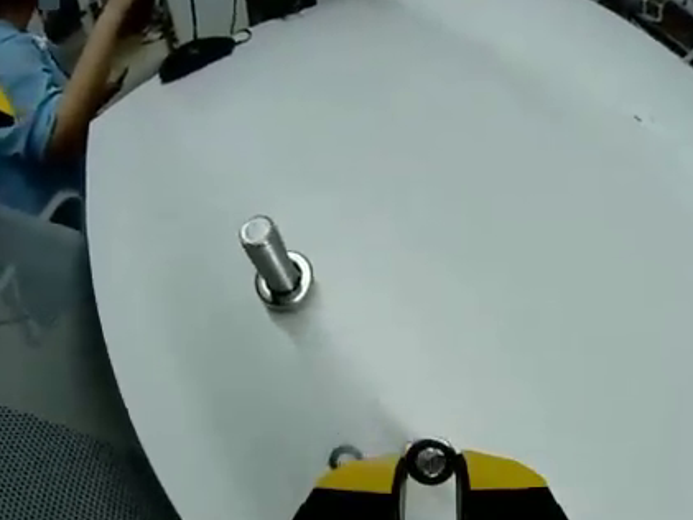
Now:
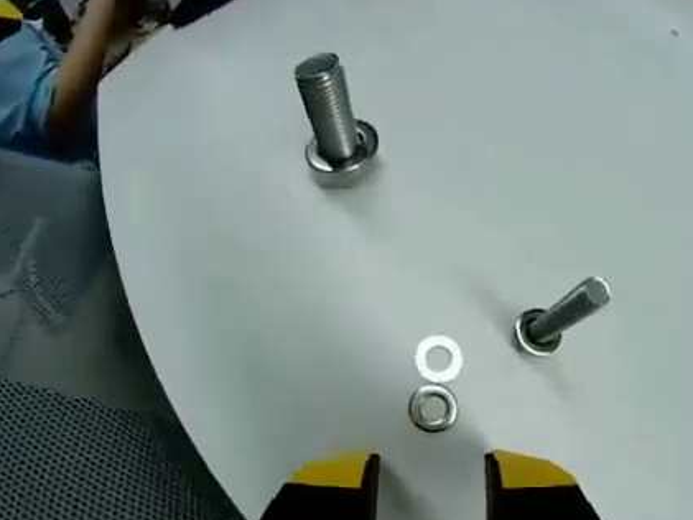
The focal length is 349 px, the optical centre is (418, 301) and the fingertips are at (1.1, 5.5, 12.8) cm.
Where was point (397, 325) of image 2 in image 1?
[334, 412]
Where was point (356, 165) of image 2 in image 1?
[294, 299]
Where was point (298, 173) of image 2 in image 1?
[249, 294]
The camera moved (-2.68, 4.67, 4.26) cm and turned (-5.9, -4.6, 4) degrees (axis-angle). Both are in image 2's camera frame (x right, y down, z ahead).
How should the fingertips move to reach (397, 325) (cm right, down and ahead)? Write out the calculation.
Match in image 1: (334, 412)
Lens distortion: too large to triangulate
Depth: about 14.6 cm
Right of the camera = (x - centre x) * depth / focal length = (397 - 418) * 14.6 / 349 = -0.9 cm
Down from the camera = (y - centre y) * depth / focal length = (325 - 301) * 14.6 / 349 = 1.0 cm
From the fingertips = (right, down, depth) - fingertips = (-0.9, 1.0, 14.6) - (1.1, 5.5, 12.8) = (-2.0, -4.5, 1.8) cm
Between the fingers? no
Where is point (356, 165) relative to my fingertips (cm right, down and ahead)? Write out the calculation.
Match in image 1: (294, 299)
Lens distortion: too large to triangulate
Depth: about 15.1 cm
Right of the camera: about -2.9 cm
Down from the camera: about -6.3 cm
From the fingertips = (right, down, depth) - fingertips = (-2.9, -6.3, 15.1) - (1.1, 5.5, 12.8) = (-4.0, -11.8, 2.3) cm
Between the fingers? no
